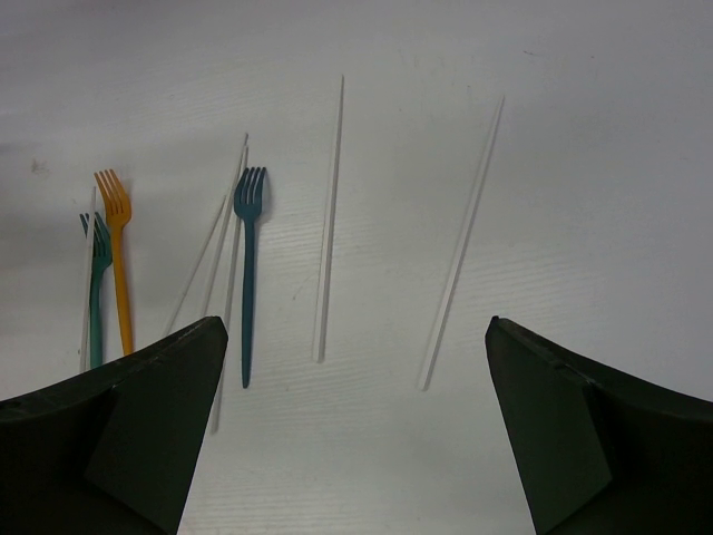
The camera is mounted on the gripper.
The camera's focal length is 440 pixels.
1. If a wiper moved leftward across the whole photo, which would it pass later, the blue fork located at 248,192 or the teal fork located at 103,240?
The teal fork.
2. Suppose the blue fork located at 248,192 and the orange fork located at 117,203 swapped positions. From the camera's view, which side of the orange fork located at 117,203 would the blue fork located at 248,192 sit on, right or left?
Left.
